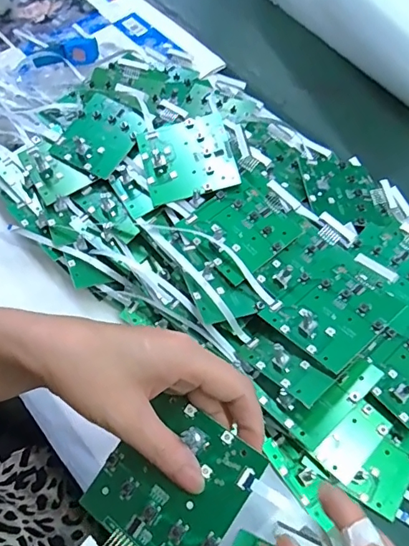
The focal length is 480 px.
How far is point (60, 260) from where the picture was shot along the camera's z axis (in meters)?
0.428

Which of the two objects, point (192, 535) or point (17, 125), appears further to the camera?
point (17, 125)

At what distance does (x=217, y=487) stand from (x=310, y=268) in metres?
0.208

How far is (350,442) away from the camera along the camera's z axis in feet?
1.205

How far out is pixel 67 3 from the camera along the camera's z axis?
2.204 feet

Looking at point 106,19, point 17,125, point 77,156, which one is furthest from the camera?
point 106,19

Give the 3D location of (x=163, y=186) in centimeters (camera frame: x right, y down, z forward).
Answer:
(-3.6, -7.6, 42.4)

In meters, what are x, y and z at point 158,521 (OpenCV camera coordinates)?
(-0.024, 0.130, 0.245)

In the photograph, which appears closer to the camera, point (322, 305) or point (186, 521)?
point (186, 521)

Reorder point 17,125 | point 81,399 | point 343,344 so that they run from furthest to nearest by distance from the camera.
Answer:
1. point 17,125
2. point 343,344
3. point 81,399

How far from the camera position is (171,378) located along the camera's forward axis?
0.236 m

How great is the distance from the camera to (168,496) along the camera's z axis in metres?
0.250

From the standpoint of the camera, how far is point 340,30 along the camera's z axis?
61.8 centimetres

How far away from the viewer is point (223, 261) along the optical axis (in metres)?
0.393

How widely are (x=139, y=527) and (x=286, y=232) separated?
256 millimetres

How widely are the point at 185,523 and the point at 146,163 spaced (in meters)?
0.297

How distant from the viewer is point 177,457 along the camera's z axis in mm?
237

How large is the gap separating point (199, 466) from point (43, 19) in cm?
65.2

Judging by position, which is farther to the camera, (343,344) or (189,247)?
(189,247)

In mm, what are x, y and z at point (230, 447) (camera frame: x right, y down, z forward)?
(14, 92, 250)

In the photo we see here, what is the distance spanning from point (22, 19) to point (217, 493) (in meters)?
0.674

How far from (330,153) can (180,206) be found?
0.188 metres

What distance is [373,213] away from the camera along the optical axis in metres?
0.476
